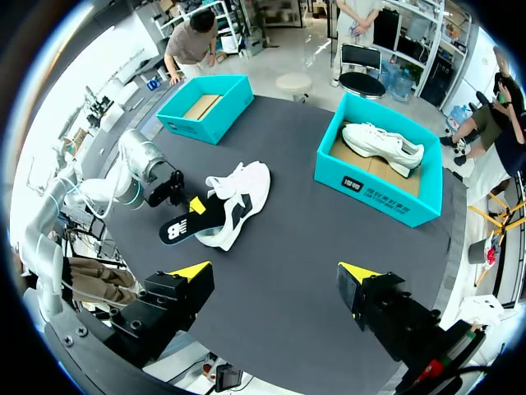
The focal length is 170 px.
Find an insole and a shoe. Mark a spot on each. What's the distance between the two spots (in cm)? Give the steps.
Insole: pixel (183, 226), depth ≈ 36.1 cm
Shoe: pixel (243, 191), depth ≈ 45.9 cm
Gap in the image plane ≈ 15.5 cm
Depth gap = 45.9 − 36.1 = 9.8 cm
Distance = √(gap in the image plane² + depth gap²) = √(15.5² + 9.8²) = 18.3 cm
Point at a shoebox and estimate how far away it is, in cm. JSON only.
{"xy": [412, 199], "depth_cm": 32.1}
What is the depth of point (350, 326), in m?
0.36
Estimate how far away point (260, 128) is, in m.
0.62
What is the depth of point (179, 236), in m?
0.34
